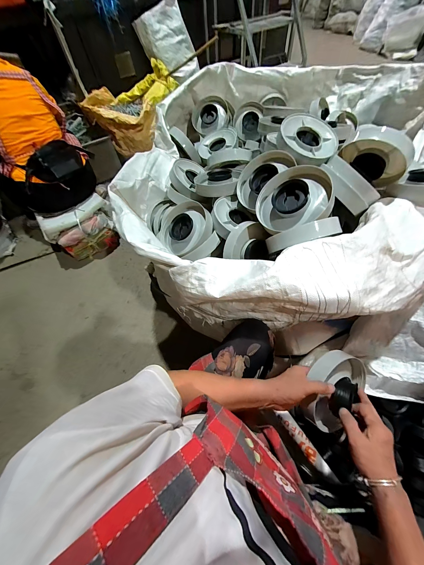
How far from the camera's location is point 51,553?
0.383 feet

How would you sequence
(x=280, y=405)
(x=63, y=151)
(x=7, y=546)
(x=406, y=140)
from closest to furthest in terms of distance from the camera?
1. (x=7, y=546)
2. (x=280, y=405)
3. (x=406, y=140)
4. (x=63, y=151)

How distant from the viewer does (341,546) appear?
37.4cm

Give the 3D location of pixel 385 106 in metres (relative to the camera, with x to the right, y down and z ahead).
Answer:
(0.759, -0.771, 0.951)

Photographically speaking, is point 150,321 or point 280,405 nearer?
point 280,405

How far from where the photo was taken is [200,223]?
582 millimetres

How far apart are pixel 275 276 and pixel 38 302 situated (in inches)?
52.90

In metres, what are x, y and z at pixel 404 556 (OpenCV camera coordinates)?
(0.242, 0.344, 0.273)

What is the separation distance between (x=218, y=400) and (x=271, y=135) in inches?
28.79

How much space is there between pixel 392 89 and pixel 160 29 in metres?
2.129

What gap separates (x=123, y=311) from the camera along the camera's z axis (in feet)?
3.545

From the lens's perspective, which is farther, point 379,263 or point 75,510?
point 379,263

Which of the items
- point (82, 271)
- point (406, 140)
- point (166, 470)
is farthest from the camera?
point (82, 271)

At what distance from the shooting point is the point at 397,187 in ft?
1.876

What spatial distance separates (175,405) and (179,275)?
9.60 inches

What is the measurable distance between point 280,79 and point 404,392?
1.364m

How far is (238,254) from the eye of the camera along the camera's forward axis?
53.7 centimetres

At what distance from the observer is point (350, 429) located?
34.9cm

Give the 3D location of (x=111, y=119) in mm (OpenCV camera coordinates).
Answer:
(-663, -1078, 1441)

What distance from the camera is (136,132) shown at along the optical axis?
4.879ft

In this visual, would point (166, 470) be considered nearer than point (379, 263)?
Yes

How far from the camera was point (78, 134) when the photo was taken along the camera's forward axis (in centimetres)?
182.6

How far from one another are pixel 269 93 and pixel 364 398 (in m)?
1.315
